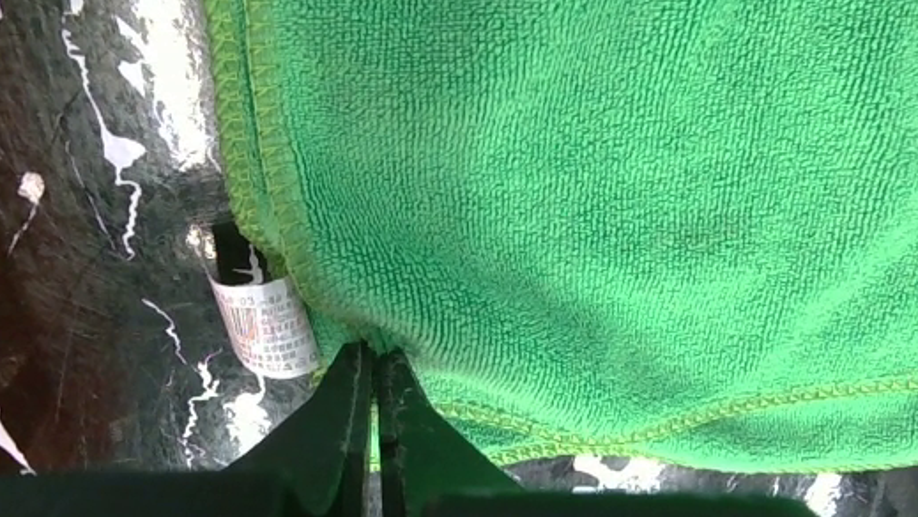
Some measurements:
breadth of the white label @ x=264, y=316: 1.7 cm
the white label @ x=264, y=316 depth estimate: 14.6 cm
